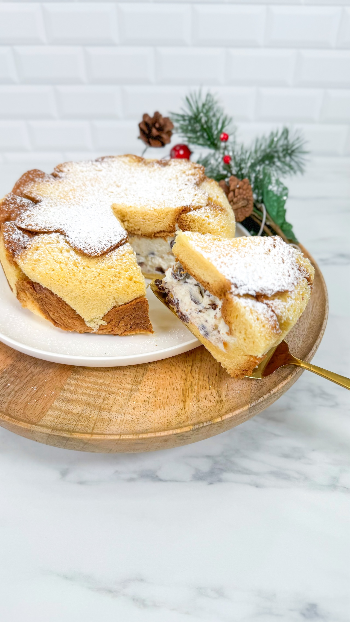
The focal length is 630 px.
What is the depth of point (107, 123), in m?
0.765
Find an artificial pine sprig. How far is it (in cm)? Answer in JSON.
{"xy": [242, 157], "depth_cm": 59.4}
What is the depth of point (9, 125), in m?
0.768
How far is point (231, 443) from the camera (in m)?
0.400
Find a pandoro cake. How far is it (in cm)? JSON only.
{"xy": [139, 199], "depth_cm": 47.3}
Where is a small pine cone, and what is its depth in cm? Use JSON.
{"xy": [240, 197], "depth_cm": 51.8}
